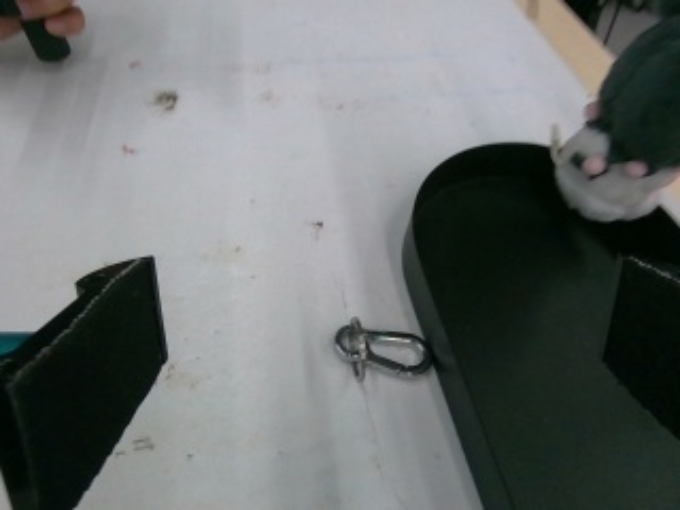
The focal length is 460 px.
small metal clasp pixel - [383, 349]
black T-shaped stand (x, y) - Not found
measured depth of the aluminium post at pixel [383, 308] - Can't see any aluminium post
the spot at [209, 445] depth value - 20.0 cm
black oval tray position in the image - [519, 351]
